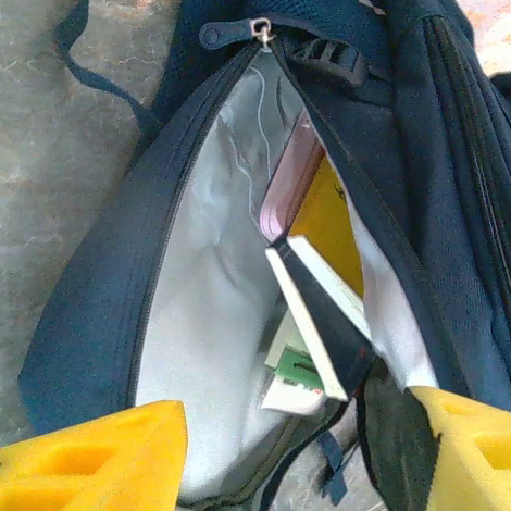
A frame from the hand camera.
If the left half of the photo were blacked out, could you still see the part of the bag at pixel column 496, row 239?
yes
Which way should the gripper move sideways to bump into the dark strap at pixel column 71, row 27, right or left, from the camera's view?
left
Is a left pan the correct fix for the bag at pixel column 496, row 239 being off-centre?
no
